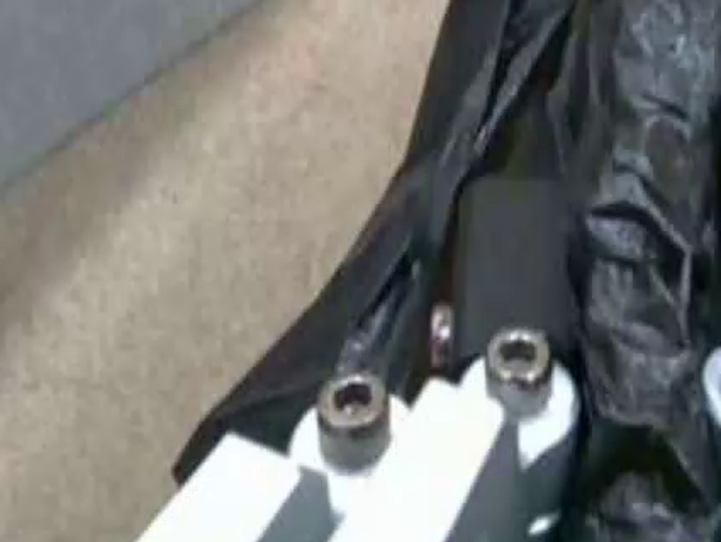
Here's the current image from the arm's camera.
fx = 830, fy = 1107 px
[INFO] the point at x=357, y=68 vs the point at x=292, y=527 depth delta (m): 0.522
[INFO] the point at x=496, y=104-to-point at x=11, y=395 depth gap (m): 0.372
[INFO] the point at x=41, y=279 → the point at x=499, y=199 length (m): 0.468
